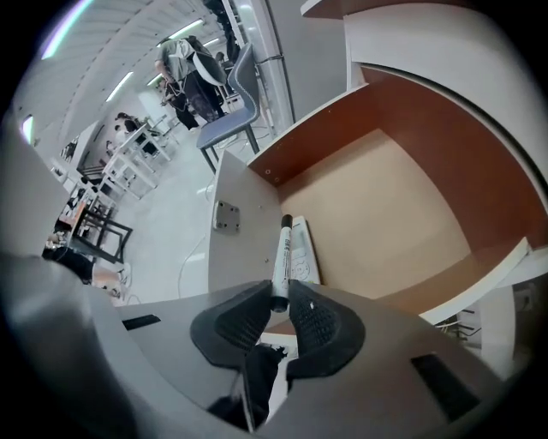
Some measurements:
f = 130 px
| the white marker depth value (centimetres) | 13 |
